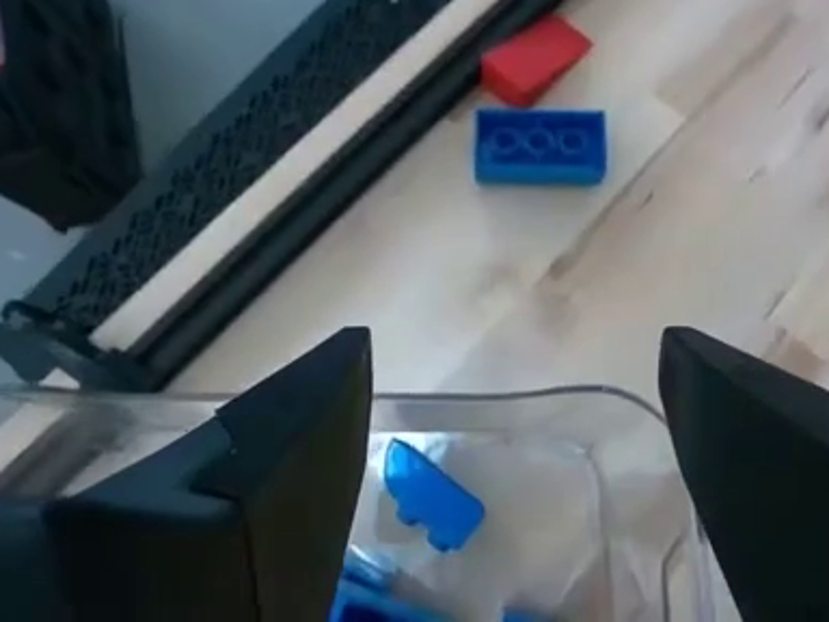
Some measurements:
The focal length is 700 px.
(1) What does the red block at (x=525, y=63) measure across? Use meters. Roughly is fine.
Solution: 0.03m
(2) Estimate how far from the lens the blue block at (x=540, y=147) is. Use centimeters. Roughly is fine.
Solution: 35cm
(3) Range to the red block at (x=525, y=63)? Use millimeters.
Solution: 358mm
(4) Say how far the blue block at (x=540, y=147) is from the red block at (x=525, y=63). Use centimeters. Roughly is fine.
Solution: 5cm
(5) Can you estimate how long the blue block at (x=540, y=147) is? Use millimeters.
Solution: 64mm
